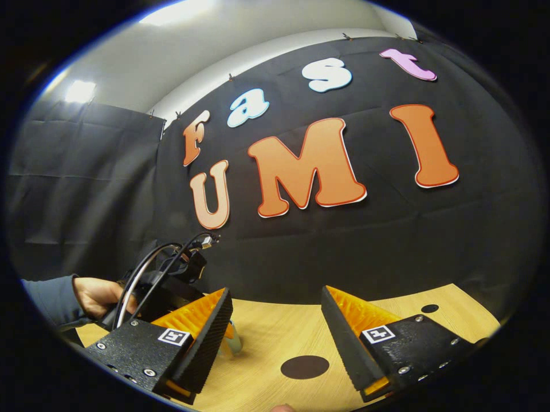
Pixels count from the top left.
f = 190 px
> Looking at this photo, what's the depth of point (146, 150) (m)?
I'd say 1.008 meters.
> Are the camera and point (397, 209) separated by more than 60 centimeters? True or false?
false
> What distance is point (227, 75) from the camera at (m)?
Maybe 0.933 meters.
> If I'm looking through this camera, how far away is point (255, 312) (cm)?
56.9 centimeters.
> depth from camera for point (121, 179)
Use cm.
It's 83.9 centimeters away.
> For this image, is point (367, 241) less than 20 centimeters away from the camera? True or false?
false
